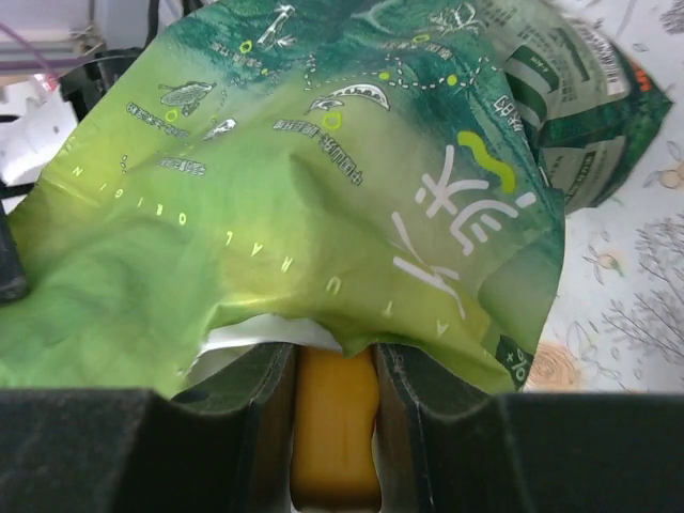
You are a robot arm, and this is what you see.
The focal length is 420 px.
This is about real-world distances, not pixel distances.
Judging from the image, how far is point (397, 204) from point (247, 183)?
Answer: 1.6 inches
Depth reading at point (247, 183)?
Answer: 4.5 inches
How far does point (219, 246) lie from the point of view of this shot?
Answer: 4.6 inches
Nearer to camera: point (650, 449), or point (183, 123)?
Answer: point (650, 449)
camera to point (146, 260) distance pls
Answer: 5.4 inches
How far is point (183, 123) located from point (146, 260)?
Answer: 2.2 inches
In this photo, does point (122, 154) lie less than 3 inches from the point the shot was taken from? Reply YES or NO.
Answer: NO
